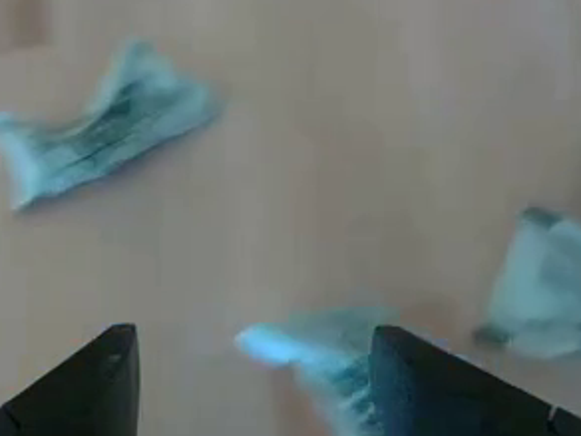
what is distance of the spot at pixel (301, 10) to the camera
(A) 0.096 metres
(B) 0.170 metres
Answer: (B) 0.170 metres
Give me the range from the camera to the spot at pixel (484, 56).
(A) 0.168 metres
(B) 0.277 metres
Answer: (A) 0.168 metres
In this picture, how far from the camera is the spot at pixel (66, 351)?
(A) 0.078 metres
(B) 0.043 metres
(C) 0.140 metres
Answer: (C) 0.140 metres
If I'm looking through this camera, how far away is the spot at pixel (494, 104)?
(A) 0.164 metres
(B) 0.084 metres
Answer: (A) 0.164 metres
